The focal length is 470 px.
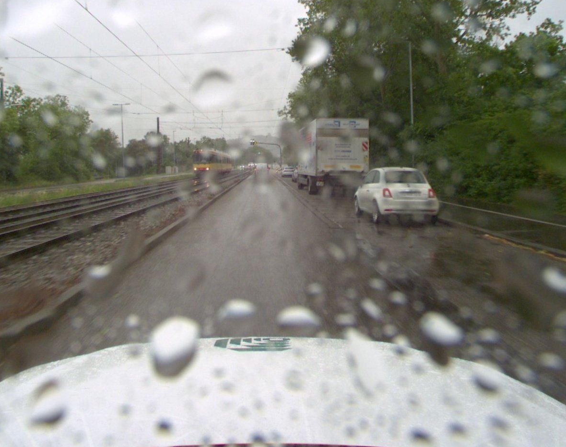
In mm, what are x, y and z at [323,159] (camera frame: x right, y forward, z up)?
(1826, 22274, 3069)

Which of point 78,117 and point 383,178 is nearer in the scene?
point 383,178

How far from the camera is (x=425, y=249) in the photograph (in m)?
12.3

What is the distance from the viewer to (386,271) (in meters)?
12.7

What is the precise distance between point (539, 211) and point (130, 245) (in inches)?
458

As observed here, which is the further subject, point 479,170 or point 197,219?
point 479,170

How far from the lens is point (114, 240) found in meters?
8.94

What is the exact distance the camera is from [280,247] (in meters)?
8.75

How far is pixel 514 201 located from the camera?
15.9m

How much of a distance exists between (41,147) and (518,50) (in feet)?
209

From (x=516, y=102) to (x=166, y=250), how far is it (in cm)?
2022

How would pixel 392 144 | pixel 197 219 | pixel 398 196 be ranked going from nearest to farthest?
pixel 398 196 < pixel 197 219 < pixel 392 144

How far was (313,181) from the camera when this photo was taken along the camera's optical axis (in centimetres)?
2465

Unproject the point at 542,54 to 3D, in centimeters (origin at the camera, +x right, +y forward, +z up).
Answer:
(1303, 2380, 849)

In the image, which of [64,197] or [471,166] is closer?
[471,166]

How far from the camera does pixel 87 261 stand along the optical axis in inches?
263

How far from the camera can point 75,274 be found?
6.01 m

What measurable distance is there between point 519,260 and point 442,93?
53.9ft

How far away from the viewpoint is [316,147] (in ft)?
72.5

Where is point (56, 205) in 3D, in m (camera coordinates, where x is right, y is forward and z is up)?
(-9.26, 18.27, 0.70)

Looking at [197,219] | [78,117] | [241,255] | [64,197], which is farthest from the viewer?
[78,117]

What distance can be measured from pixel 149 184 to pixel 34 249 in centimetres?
3078

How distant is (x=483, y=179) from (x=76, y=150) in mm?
69626
